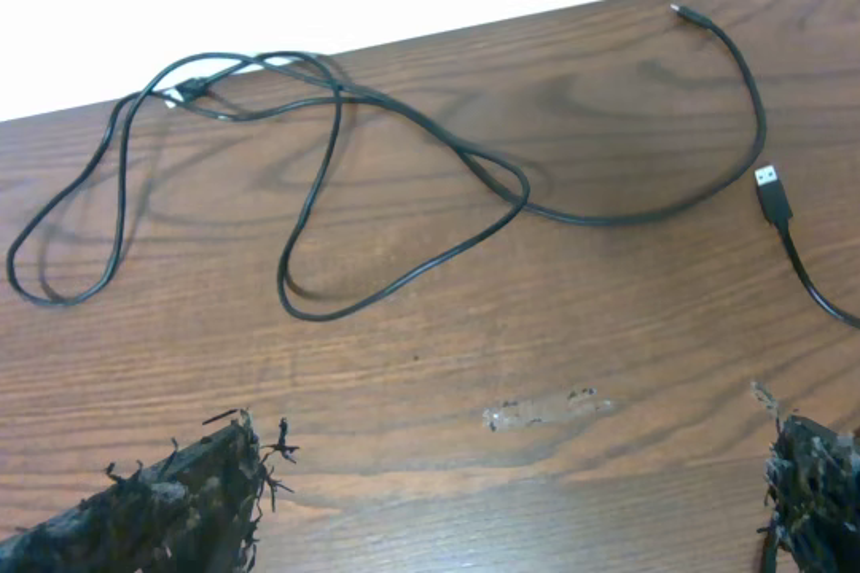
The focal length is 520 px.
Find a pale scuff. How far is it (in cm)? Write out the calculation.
Location: (540, 413)
Edge pixels: (482, 421), (608, 398)
Span in pixels = √((608 − 482)² + (421 − 398)²) = 128 px
Real span ≈ 8.1 cm
Distance = focal length × real span ÷ span in pixels = 520 × 8.1 ÷ 128 = 32.9 cm
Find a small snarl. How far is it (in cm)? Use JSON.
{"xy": [198, 93], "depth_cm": 42.2}
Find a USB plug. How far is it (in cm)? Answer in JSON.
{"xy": [774, 191], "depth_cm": 34.0}
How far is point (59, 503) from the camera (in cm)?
34.8
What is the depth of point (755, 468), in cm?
30.5
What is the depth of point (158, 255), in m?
0.39
